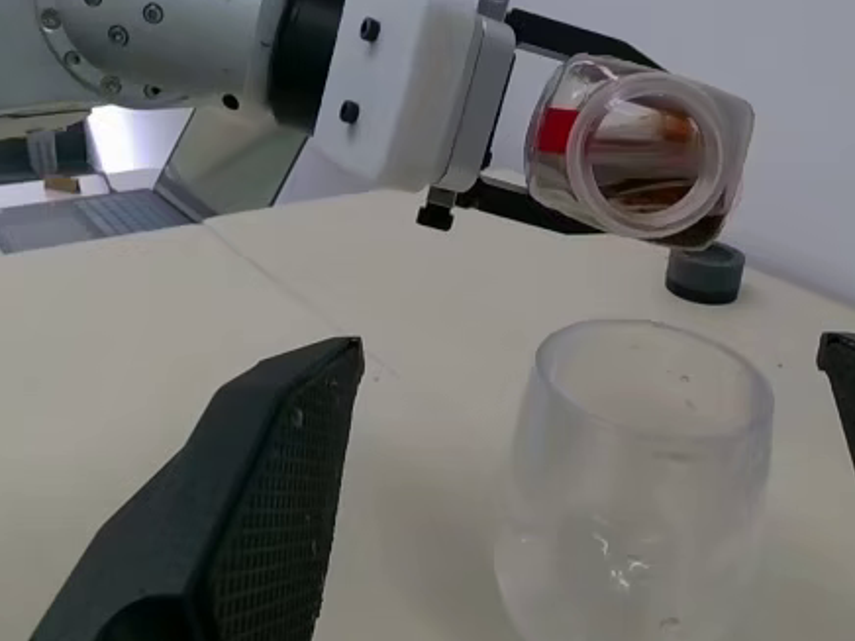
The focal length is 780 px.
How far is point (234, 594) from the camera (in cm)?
6.2
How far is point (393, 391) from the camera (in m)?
0.48
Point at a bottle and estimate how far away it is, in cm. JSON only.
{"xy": [636, 149], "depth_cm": 19.7}
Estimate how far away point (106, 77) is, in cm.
24.0
